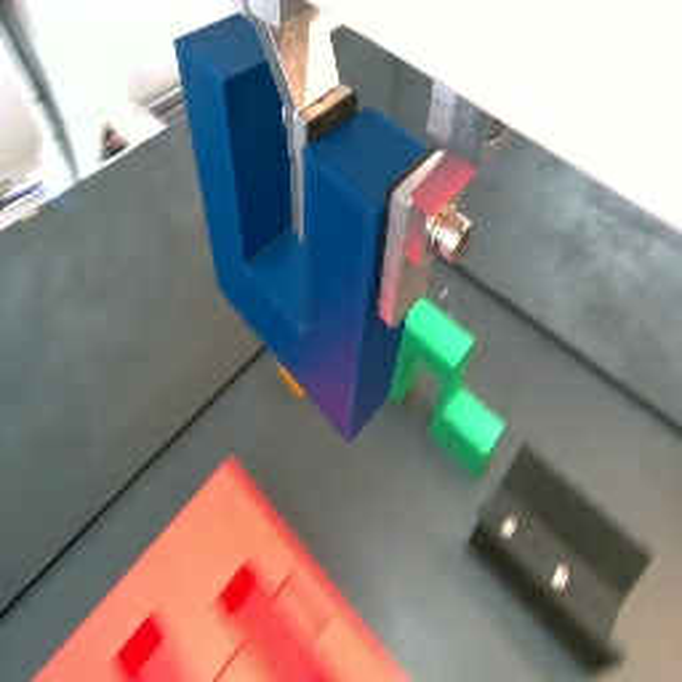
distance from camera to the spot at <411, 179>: 0.12 meters
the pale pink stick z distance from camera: pale pink stick not found
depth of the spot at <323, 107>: 0.14 meters
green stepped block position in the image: <451, 379>
